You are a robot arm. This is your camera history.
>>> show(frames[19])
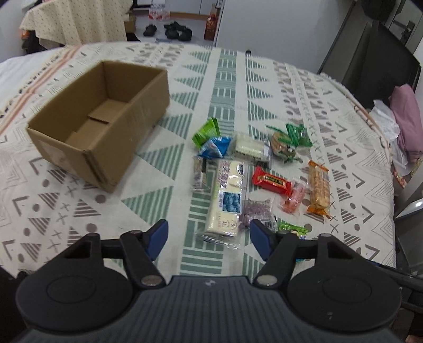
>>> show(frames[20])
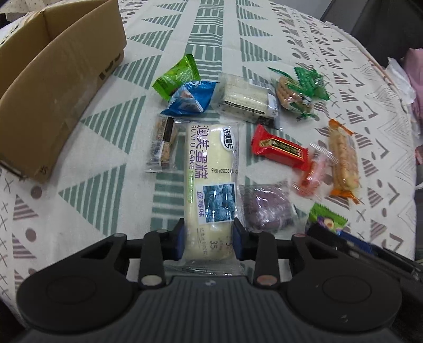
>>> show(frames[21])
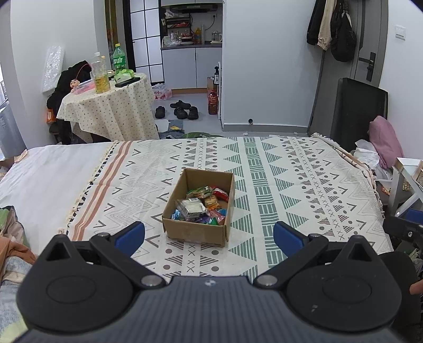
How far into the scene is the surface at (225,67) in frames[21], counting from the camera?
61.5in
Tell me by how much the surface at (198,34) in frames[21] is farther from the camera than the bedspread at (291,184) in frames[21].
73.5in
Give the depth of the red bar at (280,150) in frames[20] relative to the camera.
7.3in
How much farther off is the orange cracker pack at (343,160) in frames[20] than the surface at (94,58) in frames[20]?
1.6in
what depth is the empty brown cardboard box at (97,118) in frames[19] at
12.6in
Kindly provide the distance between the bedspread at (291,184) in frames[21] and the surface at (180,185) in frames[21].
15.3in
